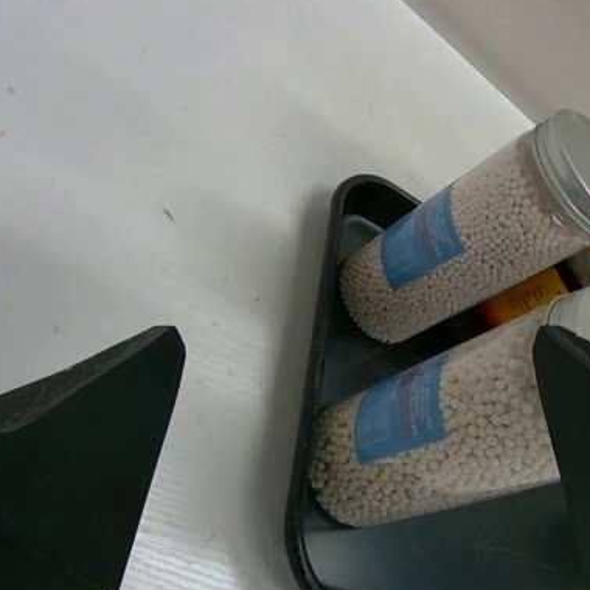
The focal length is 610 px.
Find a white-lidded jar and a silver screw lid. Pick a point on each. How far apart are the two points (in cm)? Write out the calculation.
White-lidded jar: pixel (553, 193), depth ≈ 24.6 cm
Silver screw lid: pixel (581, 166), depth ≈ 24.6 cm
Gap across the image ≈ 1.6 cm
Depth gap = 24.6 - 24.6 = 0.0 cm
Distance = √(gap across the image² + depth gap²) = √(1.6² + 0.0²) = 1.6 cm
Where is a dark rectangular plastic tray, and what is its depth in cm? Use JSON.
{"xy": [488, 567], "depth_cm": 32.4}
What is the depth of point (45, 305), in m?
0.232
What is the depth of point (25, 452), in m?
0.085
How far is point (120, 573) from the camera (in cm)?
11.6
